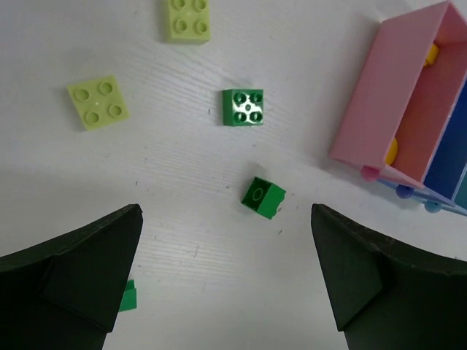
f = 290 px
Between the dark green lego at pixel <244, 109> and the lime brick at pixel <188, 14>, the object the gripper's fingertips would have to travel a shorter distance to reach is the dark green lego.
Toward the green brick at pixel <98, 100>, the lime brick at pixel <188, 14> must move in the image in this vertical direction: down.
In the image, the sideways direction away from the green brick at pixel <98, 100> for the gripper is right.
